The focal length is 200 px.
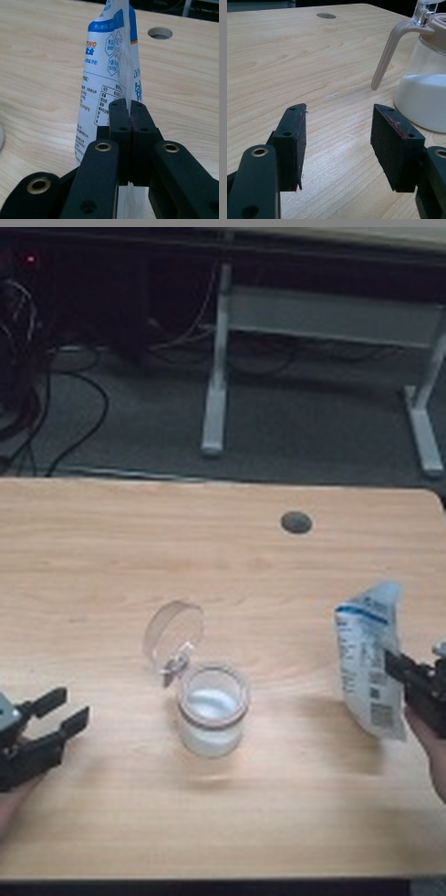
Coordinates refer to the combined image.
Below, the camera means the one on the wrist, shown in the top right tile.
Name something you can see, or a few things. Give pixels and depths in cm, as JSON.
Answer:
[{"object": "jar", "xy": [445, 91], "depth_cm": 18.1}]

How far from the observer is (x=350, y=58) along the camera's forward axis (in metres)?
0.31

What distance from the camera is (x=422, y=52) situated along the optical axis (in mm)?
183

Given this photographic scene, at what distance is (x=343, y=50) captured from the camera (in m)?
0.34

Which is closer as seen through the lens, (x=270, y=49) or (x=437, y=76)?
(x=437, y=76)

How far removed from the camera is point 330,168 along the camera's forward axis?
0.502 feet

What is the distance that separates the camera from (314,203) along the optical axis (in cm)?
13.0

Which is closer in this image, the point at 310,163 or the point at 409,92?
the point at 310,163

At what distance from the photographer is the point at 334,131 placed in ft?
0.61

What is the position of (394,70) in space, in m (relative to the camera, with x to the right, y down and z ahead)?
(0.086, -0.058, 0.304)

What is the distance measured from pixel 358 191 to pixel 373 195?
0.036 ft

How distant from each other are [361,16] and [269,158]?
53.8 cm

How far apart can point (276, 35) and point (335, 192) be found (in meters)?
0.30

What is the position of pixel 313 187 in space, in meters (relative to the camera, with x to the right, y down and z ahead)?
(-0.017, 0.055, 0.138)

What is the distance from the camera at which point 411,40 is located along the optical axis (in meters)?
0.43

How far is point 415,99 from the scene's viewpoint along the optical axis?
0.657ft

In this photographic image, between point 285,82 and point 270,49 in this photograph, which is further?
point 270,49

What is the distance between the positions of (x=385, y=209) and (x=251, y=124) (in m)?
0.13
